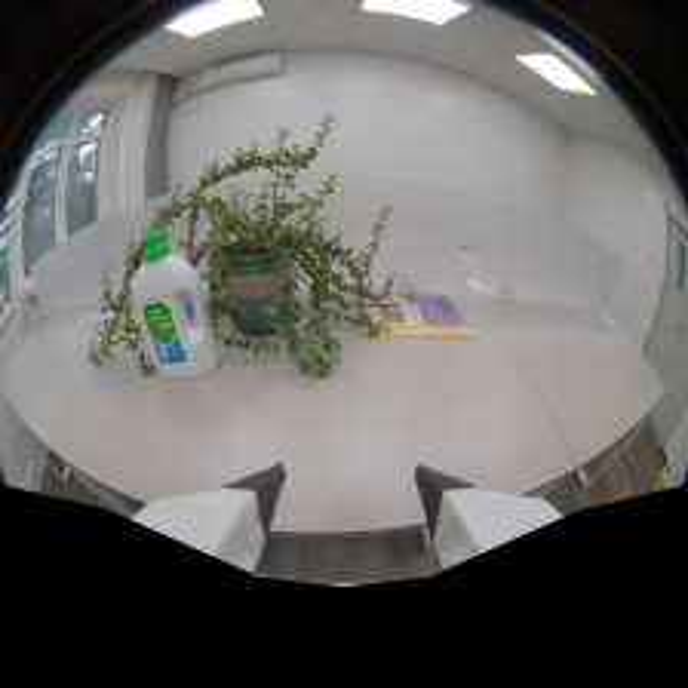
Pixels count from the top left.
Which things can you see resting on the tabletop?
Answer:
A potted plant, a white bottle, and some books or booklets.
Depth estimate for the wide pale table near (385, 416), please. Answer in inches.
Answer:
15
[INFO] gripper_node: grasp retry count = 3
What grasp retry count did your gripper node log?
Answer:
The logged grasp retry count is 3.
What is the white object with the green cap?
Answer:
It is a plastic bottle with a handle, which looks like a detergent bottle.
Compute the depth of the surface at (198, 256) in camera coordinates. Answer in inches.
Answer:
18
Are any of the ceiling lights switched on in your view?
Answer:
Yes, they are on.
